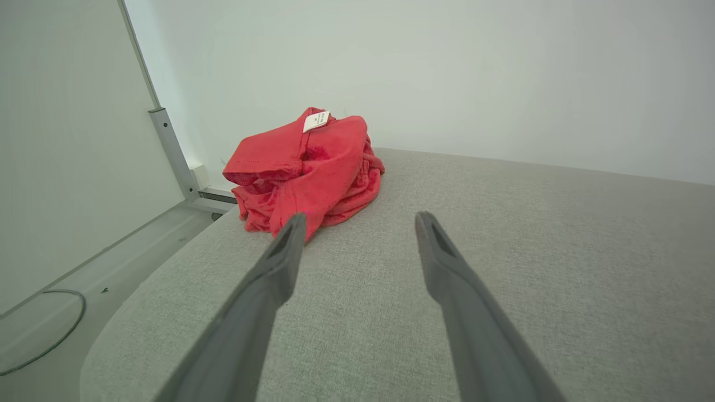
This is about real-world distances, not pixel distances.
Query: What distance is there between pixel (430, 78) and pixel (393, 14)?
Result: 6.1 inches.
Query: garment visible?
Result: Yep.
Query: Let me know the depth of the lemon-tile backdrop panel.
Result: The camera can't see the lemon-tile backdrop panel from here.
